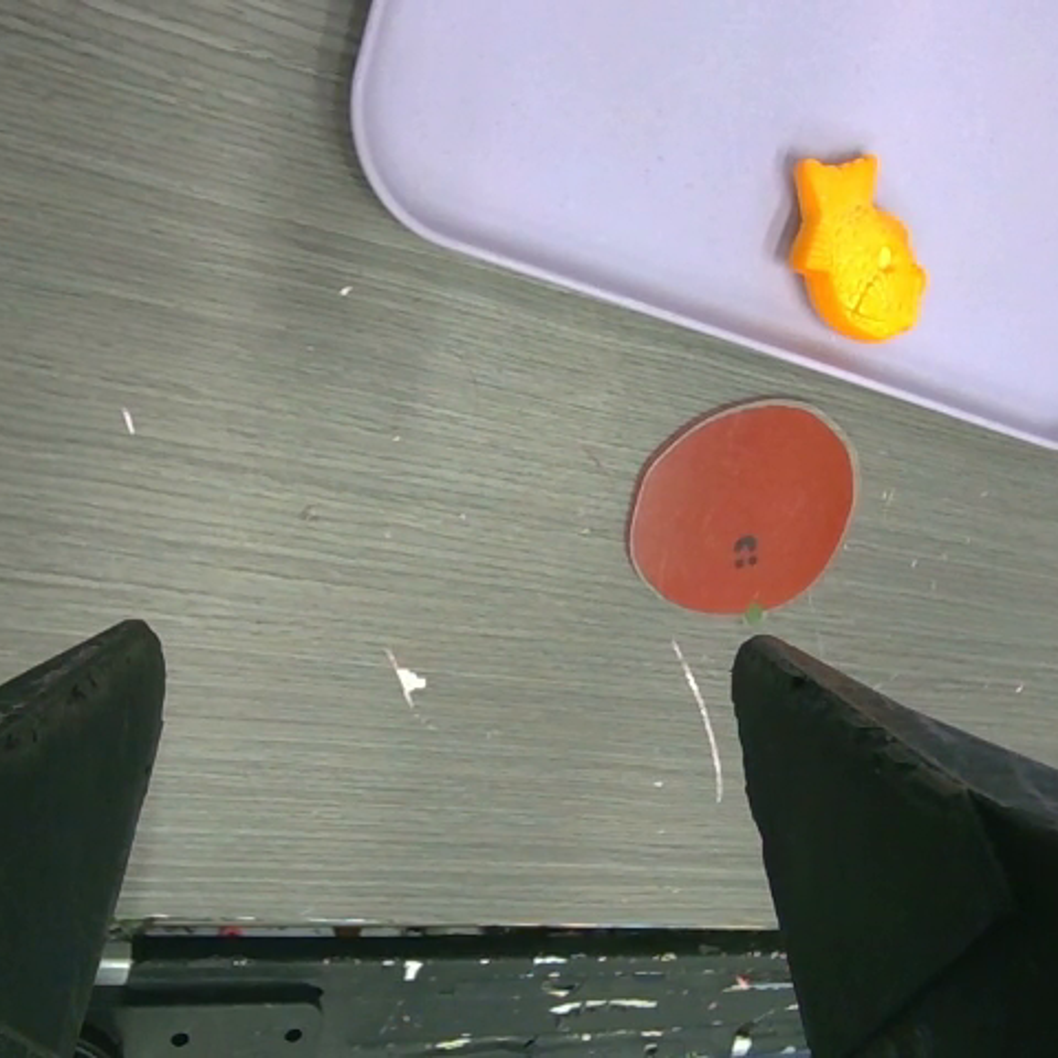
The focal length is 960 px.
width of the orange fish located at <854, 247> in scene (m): 0.038
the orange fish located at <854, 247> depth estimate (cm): 28.5
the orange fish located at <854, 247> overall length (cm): 6.1
